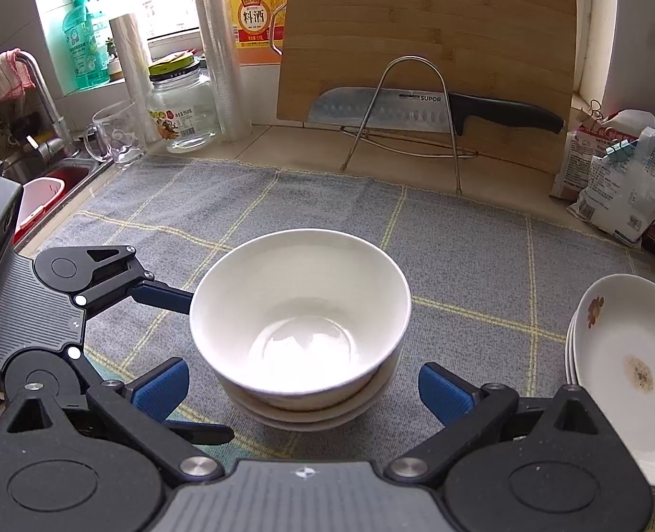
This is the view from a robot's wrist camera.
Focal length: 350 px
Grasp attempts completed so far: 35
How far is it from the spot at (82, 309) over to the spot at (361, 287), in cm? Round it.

16 cm

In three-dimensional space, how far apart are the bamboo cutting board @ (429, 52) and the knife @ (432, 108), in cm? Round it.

7 cm

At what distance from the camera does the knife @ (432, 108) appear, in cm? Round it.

35 cm

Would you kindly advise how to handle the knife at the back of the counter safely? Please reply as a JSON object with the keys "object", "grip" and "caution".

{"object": "knife", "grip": "hold it firmly by the black handle", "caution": "keep clear of the blade edge and move slowly"}

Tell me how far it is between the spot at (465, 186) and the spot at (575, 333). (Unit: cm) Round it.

25 cm

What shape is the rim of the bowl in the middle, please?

Round

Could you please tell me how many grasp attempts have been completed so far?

35 grasp attempts

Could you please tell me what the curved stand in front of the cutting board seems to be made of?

It seems to be made of shiny metal wire.

